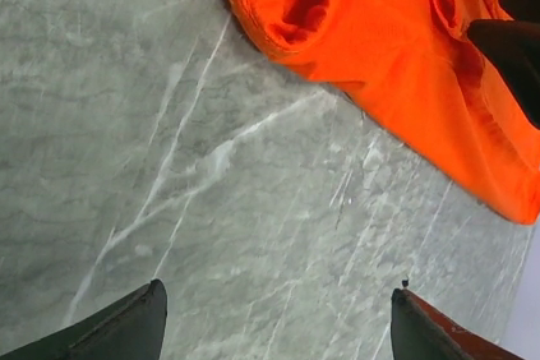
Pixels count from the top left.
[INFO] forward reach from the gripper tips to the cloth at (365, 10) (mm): 186
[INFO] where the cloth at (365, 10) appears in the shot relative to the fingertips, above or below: above
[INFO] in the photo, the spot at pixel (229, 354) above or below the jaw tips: below
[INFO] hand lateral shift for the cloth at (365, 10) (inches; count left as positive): -1.6
